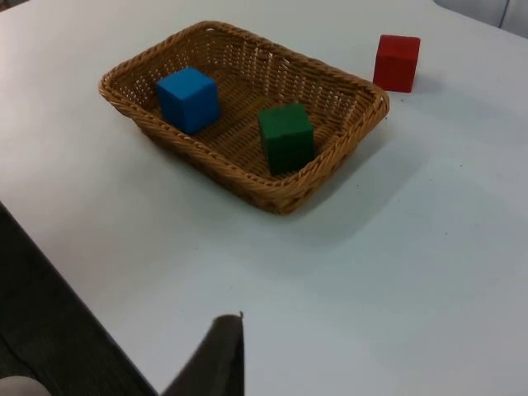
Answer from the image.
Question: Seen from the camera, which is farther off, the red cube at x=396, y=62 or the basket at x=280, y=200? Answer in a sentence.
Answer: Depth comparison of the red cube at x=396, y=62 and the basket at x=280, y=200: the farther is the red cube.

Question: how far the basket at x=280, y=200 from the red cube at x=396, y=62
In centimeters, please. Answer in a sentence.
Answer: Taking depth into account, the basket at x=280, y=200 and the red cube at x=396, y=62 are 25.6 centimeters apart.

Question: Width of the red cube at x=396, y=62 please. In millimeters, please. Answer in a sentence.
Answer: To fit around the red cube at x=396, y=62, the fingers should spread 49 millimeters.

